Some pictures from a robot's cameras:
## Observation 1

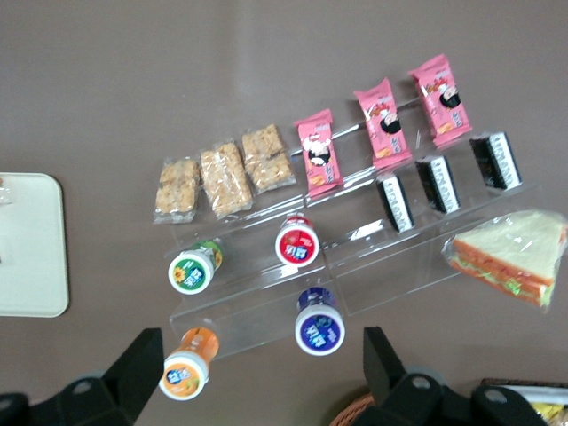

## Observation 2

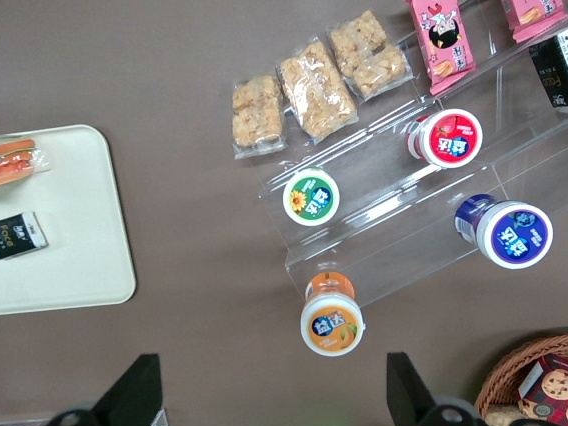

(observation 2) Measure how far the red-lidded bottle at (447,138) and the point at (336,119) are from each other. Around 154mm.
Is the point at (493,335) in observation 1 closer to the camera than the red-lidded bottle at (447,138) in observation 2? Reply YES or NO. NO.
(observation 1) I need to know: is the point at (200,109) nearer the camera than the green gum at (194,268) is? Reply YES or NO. NO.
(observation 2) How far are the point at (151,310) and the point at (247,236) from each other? Around 194mm.
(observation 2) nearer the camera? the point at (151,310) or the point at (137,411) The point at (137,411).
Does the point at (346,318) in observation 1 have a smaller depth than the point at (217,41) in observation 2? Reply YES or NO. NO.
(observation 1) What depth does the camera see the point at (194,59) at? Around 571mm.
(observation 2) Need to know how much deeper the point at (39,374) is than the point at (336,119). Around 165mm.
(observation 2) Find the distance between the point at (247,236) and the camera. Around 566mm.
